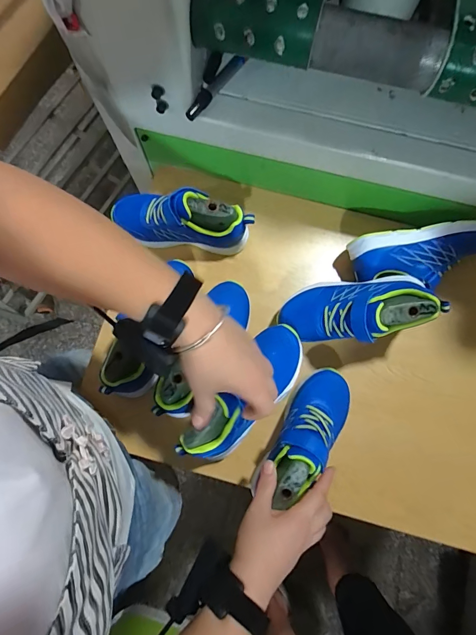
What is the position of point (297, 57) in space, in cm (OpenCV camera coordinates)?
(6.9, -30.4, 40.2)

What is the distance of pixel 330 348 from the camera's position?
53.7 centimetres

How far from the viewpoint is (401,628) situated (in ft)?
2.226

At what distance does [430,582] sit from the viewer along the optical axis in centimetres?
113.3

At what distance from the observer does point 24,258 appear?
10.68 inches

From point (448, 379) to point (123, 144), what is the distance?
638mm

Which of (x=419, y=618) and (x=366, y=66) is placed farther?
(x=419, y=618)

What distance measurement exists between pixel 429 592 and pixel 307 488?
1115 mm

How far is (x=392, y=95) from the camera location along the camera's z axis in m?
0.483

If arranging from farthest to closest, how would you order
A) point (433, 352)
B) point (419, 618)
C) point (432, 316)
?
point (419, 618) → point (433, 352) → point (432, 316)

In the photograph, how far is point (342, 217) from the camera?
0.584 metres

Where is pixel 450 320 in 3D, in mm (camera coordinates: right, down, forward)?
(345, 4, 556)

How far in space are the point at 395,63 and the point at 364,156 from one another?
10.8 cm

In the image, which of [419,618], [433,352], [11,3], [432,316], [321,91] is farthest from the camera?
[419,618]

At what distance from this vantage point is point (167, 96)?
0.448 m

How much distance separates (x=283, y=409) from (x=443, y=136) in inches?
17.54

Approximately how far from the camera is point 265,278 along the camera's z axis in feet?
1.845

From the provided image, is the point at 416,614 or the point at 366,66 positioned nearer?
the point at 366,66

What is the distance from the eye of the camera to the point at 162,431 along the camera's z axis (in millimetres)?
560

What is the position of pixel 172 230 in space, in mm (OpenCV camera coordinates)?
(-99, -132, 519)

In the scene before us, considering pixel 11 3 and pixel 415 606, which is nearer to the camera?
pixel 11 3

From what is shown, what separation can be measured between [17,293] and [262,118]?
1183 millimetres

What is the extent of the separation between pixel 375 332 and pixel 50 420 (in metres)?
0.378
